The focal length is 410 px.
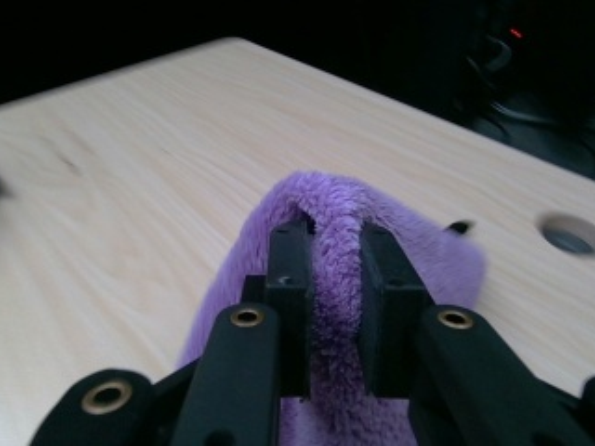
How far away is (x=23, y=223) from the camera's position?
32.8 cm

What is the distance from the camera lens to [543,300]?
0.273m

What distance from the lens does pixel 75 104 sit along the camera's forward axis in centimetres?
48.3

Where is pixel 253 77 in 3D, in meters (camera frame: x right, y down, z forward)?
(-0.059, -0.196, 0.541)

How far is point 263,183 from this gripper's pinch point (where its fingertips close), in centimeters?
26.2

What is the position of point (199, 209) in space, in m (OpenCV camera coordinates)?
(-0.083, -0.012, 0.340)

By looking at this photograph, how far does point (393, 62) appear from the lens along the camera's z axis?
1.642 m

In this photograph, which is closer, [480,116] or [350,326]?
[350,326]

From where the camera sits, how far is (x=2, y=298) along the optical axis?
0.895ft

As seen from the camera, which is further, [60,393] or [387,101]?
[387,101]

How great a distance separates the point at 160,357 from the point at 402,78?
1.642 m

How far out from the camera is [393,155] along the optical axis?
40.0 cm

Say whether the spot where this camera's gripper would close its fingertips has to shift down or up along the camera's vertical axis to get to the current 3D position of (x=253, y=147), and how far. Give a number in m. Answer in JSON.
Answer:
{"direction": "up", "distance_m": 0.083}

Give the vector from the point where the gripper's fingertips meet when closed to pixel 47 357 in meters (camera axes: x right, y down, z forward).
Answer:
(-0.158, 0.075, 0.127)

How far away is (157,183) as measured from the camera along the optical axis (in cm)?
36.8

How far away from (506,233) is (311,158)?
0.183m

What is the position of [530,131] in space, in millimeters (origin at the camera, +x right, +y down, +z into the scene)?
(1018, -403, 1780)

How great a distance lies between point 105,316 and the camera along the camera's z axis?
262mm

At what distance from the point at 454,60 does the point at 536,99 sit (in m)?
0.501

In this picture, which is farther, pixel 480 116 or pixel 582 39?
pixel 480 116

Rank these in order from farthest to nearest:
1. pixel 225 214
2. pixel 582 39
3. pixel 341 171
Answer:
1. pixel 582 39
2. pixel 341 171
3. pixel 225 214

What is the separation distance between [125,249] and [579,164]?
179.4 cm

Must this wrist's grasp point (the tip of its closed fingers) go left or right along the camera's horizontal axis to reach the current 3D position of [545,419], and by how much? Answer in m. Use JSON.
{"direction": "right", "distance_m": 0.023}

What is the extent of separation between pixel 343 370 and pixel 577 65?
1.783 m

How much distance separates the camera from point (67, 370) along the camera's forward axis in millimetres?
234

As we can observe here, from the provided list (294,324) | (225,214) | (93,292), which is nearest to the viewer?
(294,324)

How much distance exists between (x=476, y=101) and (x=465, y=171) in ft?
5.249
